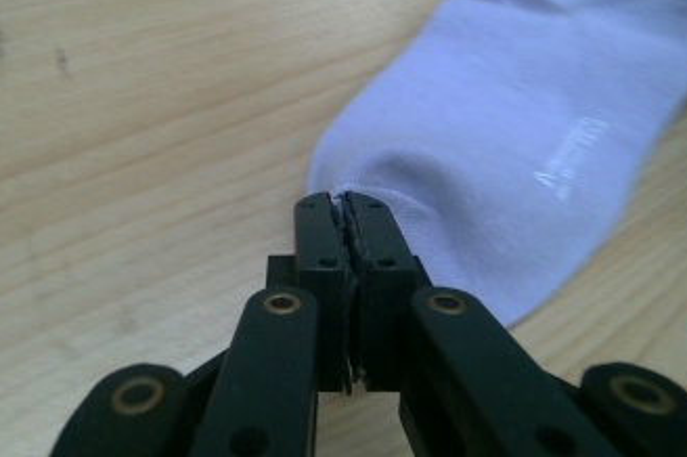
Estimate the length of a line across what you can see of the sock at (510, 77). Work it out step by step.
True size ≈ 8.8 cm
Edges: (431, 19), (637, 171)
Apparent size = √((637 − 431)² + (171 − 19)²) = 256 px
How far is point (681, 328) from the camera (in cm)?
12.8
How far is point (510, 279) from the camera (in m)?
0.111
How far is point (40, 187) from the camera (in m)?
0.142
